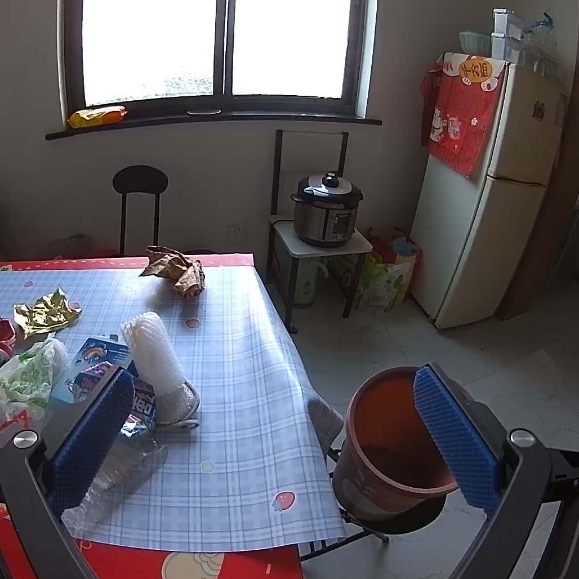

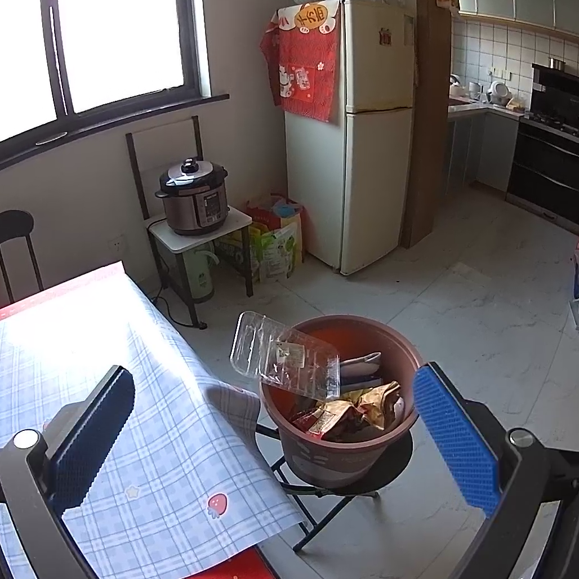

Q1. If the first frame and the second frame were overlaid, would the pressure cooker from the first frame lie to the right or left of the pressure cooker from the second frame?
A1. right

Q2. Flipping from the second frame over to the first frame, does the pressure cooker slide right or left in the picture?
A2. right

